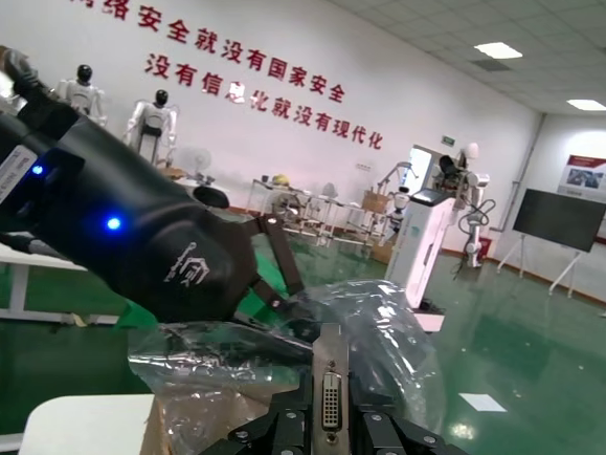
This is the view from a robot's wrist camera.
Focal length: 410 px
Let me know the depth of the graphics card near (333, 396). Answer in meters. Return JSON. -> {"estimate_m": 0.138}
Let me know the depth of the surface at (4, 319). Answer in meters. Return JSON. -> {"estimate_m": 2.059}
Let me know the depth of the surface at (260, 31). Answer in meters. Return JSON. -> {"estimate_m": 5.554}
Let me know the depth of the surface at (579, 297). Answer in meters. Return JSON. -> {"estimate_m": 6.158}
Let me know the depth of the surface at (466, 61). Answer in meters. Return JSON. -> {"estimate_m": 6.194}
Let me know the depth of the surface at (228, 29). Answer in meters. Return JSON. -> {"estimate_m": 5.423}
